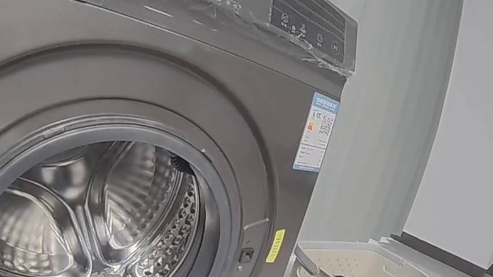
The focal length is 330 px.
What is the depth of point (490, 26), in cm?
186.3
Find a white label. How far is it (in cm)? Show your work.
Pixel: (310, 154)
Endpoints: (305, 170), (327, 97)
Apparent size = √((327 - 305)² + (170 - 97)²) = 76 px
Physical size ≈ 11.1 cm
Distance from the camera = focal length · physical size / apparent size = 330 · 11.1 / 76 = 48.2 cm
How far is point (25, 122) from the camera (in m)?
0.259
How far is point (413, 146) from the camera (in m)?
1.979
